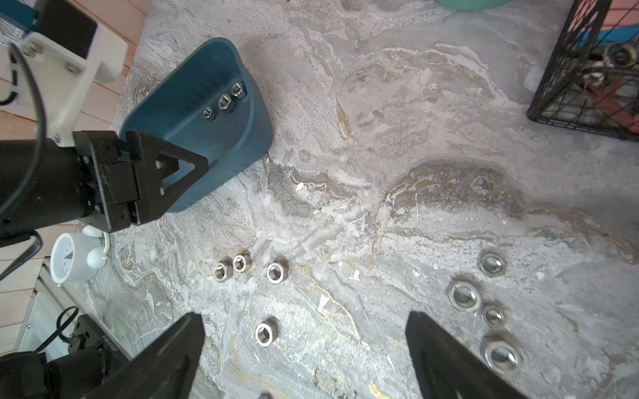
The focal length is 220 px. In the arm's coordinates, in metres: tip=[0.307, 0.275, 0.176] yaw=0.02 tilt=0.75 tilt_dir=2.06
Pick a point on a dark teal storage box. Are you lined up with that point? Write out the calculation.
Dark teal storage box: pixel (216, 63)
Going straight down, the gripper lands at: (367, 275)
Offset right in the picture: about -0.196 m
Offset up in the picture: about 0.273 m
Picture right, in the arm's axes = (cos(yaw), sin(yaw)) = (cos(0.02), sin(0.02)) = (1.000, 0.020)
Picture up, in the arm's axes = (-sin(yaw), cos(yaw)) = (-0.020, 1.000)
Move = offset right * picture right + offset up * picture up = -0.196 * (1.000, 0.020) + 0.273 * (-0.020, 1.000) = (-0.201, 0.269) m
Target = tip + move = (0.307, 0.275) + (-0.201, 0.269) = (0.106, 0.544) m
Length of the move = sqrt((-0.201)^2 + 0.269^2) = 0.336 m
Lined up (within 0.02 m)? 0.336 >= 0.02, so no
